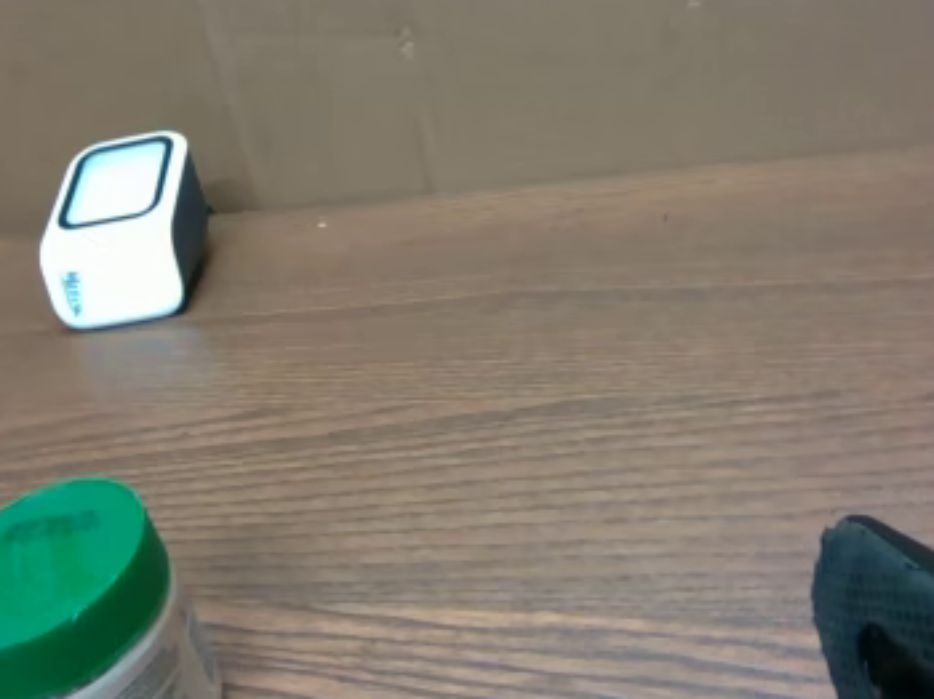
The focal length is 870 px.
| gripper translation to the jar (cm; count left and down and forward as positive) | 8.8, 12.9, 9.4 |
